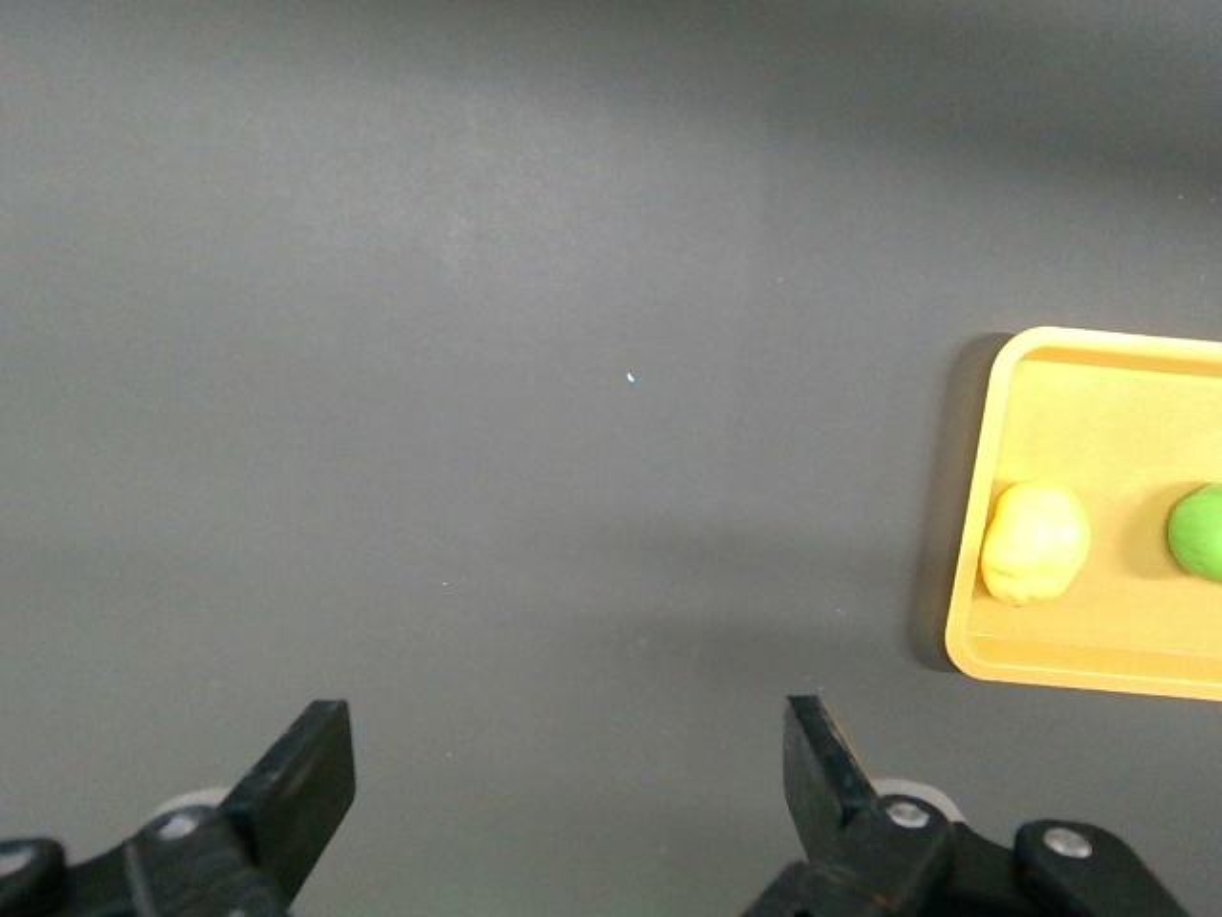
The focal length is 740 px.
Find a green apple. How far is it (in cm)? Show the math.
Location: (1194, 530)
Endpoints: (1195, 491), (1195, 574)
Size in pixels = 574 - 491 = 83 px
Actual size ≈ 6.0 cm
Distance from the camera = focal length × actual size / size in pixels = 740 × 6.0 / 83 = 53.5 cm
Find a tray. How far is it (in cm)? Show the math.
Location: (1110, 415)
Endpoints: (1081, 686), (1113, 334)
Size in pixels = √((1113 - 1081)² + (686 - 334)²) = 353 px
Actual size ≈ 26.3 cm
Distance from the camera = focal length × actual size / size in pixels = 740 × 26.3 / 353 = 55.1 cm
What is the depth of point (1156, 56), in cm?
50.6
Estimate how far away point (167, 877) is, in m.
0.093
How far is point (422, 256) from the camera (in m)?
0.536
